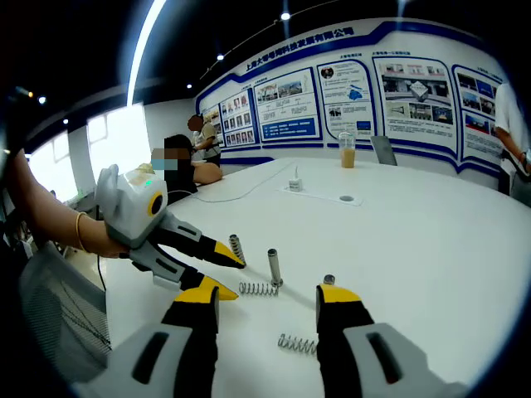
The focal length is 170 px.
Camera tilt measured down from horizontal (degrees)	21
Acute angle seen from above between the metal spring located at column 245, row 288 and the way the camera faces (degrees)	79
